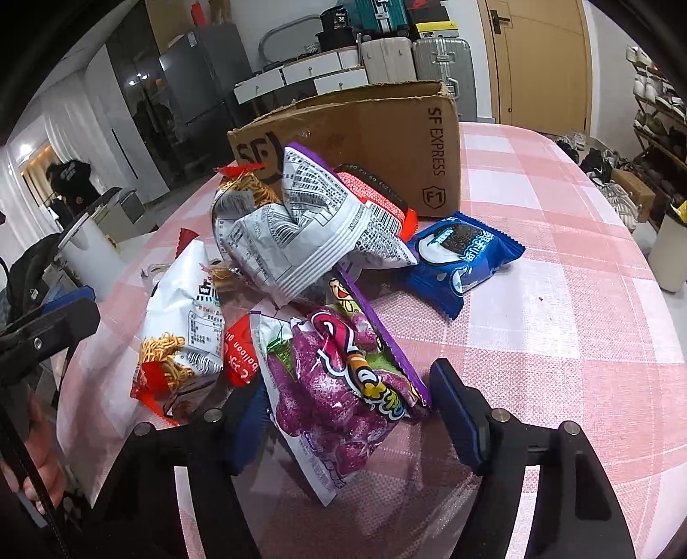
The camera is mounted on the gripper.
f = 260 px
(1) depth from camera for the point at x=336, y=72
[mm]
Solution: That's 1256 millimeters.
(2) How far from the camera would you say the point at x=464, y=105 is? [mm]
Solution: About 1223 millimeters from the camera.
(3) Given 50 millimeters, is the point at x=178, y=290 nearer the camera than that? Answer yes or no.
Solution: No.
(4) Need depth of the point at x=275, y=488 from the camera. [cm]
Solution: Approximately 9.5 centimeters.
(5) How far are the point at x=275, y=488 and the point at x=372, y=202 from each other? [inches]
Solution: It comes to 5.9 inches.
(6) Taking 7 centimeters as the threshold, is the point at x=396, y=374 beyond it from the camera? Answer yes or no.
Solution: Yes.
